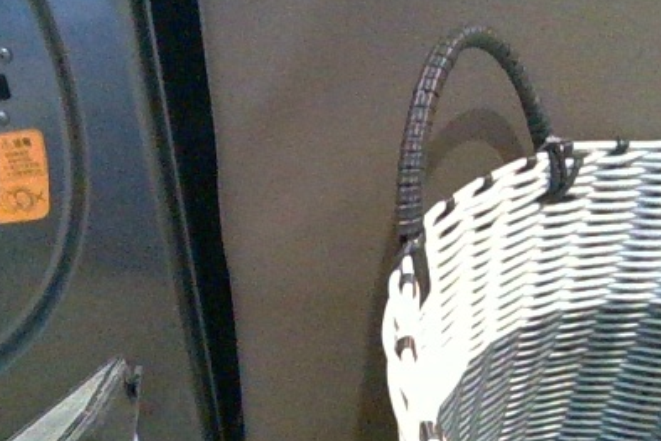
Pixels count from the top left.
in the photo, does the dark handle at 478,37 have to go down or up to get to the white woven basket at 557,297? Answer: down
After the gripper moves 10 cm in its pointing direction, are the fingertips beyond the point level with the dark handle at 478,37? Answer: no
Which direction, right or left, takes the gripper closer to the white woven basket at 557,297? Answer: right
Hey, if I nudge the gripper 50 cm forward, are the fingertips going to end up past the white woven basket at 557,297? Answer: yes
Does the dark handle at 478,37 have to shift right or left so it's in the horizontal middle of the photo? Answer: left
